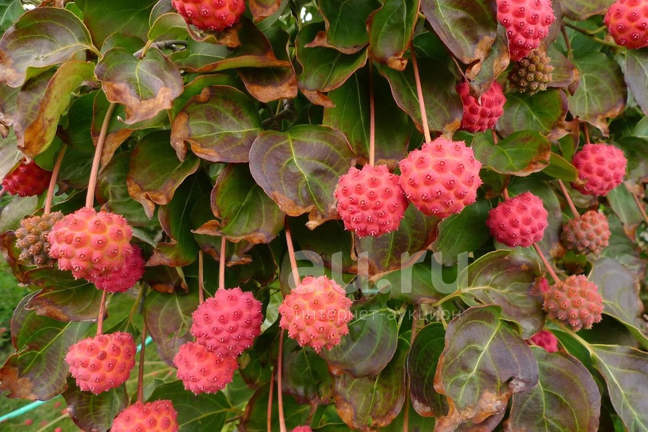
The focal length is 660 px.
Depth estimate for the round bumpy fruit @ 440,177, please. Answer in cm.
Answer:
about 18.5 cm
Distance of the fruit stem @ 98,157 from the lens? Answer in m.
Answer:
about 0.211 m
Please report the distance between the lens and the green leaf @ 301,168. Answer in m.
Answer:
about 0.213 m
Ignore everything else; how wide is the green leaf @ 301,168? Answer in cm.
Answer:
about 3.5 cm
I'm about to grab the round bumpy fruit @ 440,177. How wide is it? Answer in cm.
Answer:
about 2.3 cm
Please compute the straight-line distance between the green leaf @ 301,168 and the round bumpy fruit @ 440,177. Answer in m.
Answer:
about 0.049 m
